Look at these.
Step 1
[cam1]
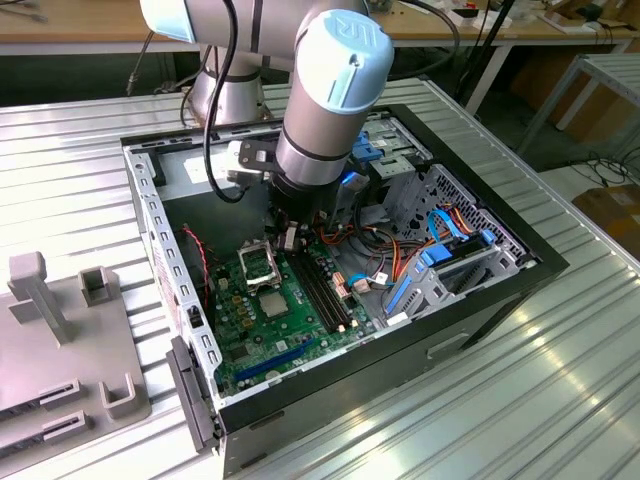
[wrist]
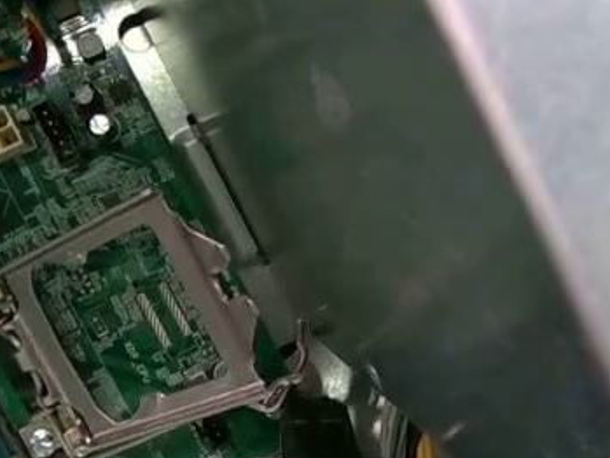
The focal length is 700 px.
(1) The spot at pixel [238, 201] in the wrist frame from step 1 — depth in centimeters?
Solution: Roughly 18.1 cm.
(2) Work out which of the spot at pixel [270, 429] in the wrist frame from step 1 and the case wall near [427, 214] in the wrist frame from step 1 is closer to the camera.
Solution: The case wall near [427, 214] in the wrist frame from step 1.
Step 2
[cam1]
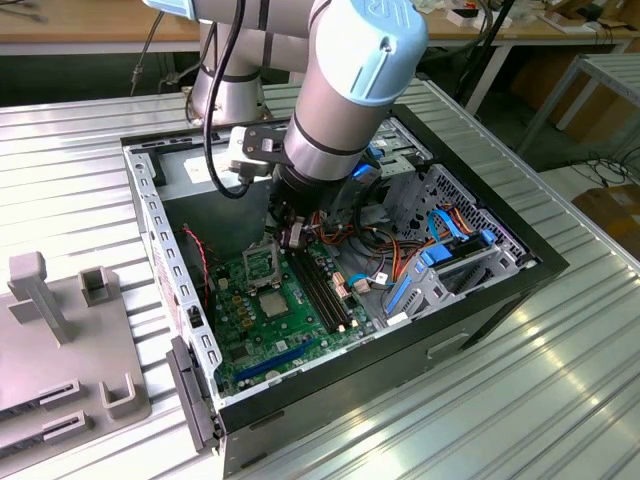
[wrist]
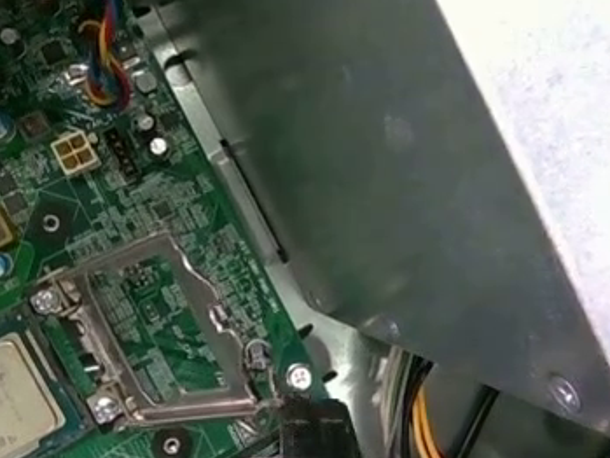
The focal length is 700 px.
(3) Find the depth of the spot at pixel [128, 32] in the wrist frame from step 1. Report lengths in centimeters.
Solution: Roughly 17.8 cm.
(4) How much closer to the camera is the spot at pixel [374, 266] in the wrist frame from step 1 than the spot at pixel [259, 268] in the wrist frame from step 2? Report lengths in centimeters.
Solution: 13.9 cm.
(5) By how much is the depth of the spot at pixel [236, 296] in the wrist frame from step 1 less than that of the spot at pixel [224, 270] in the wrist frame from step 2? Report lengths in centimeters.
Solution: 3.5 cm.
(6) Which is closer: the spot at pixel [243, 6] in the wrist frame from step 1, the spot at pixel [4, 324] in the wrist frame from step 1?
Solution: The spot at pixel [243, 6] in the wrist frame from step 1.
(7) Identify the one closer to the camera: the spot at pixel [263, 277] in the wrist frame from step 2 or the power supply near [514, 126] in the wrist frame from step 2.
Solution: The power supply near [514, 126] in the wrist frame from step 2.
